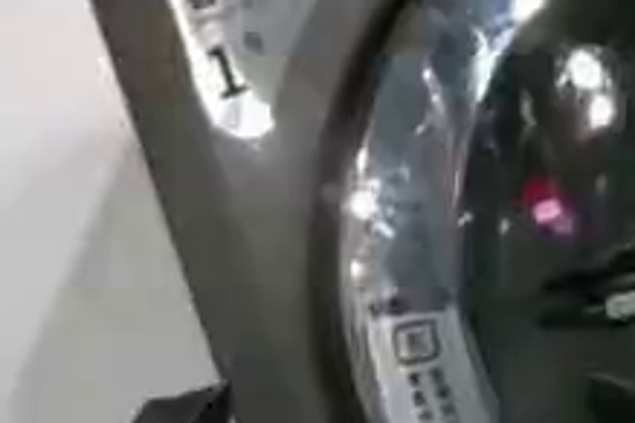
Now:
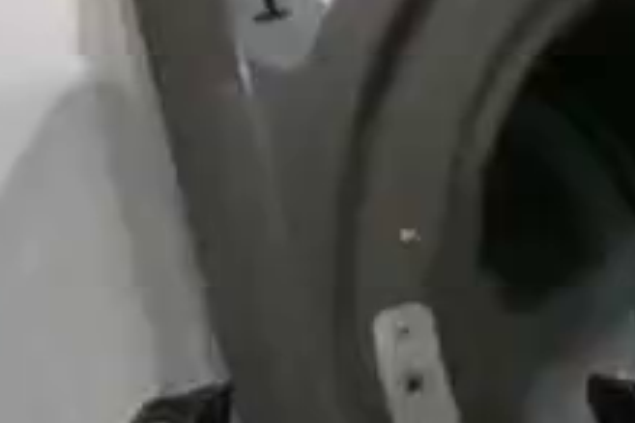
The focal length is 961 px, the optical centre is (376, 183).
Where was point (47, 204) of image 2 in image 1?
[134, 230]
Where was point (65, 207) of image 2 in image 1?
[149, 230]
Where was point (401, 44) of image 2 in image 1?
[351, 100]
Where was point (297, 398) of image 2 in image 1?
[287, 416]
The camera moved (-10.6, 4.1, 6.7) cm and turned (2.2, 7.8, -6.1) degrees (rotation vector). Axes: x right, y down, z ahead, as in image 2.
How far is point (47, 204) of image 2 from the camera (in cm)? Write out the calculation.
Match in image 1: (134, 230)
Lens distortion: small
Corrected for the turn = (134, 230) rotated by (-2.2, -7.8, 6.1) degrees = (-17, 236)
Parallax in x = -17 − 47 = -64 px
Pixels from centre = -17 − 376 = -393 px
Depth = (focal length × move right − pixels from centre × move ahead) / parallax = (961 × (-10.6) − (-393) × 6.7) / (-64) = (-10186.6 − (-2633.1)) / (-64) = -7553.5 / (-64) = 118.0 cm
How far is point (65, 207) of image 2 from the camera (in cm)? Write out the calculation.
Match in image 1: (149, 230)
Lens distortion: small
Corrected for the turn = (149, 230) rotated by (-2.2, -7.8, 6.1) degrees = (-1, 237)
Parallax in x = -1 − 65 = -66 px
Pixels from centre = -1 − 376 = -377 px
Depth = (focal length × move right − pixels from centre × move ahead) / parallax = (961 × (-10.6) − (-377) × 6.7) / (-66) = (-10186.6 − (-2525.9)) / (-66) = -7660.7 / (-66) = 116.1 cm
